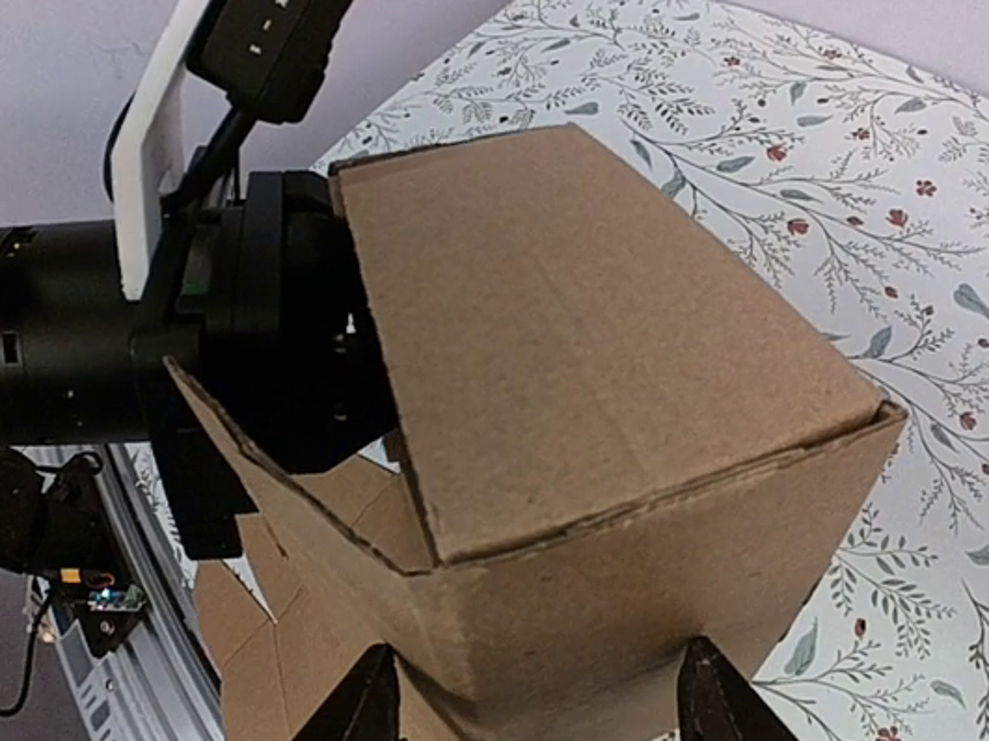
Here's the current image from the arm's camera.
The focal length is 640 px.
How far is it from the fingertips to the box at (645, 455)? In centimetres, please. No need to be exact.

5

